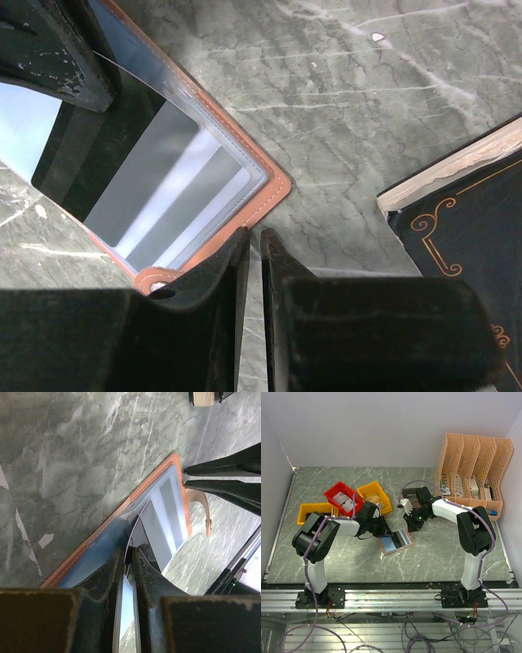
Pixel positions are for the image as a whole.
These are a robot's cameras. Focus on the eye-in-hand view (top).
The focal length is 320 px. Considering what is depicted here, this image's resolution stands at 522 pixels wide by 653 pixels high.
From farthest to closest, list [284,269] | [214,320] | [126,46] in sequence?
[126,46] > [284,269] > [214,320]

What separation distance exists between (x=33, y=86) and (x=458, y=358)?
0.141 m

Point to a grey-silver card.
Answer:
(155,175)

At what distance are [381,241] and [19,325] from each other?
13.3 centimetres

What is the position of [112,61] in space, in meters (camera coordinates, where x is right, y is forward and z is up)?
(-0.064, 0.130, 0.054)

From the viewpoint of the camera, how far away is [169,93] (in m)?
0.139

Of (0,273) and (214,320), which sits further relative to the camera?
(0,273)

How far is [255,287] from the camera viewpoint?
164mm

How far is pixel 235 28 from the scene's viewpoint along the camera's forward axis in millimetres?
128

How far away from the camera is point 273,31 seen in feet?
0.410

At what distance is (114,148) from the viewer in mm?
150

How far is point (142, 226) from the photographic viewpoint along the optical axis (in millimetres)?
161

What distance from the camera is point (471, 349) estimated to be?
0.096ft

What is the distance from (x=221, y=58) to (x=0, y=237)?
18.1cm

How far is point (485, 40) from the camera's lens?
0.110 m

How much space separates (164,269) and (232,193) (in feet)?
0.191

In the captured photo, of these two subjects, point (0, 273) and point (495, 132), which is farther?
point (0, 273)

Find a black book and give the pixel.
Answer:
[473, 237]

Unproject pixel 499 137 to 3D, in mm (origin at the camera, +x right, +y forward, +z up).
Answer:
(80, 109, 20)
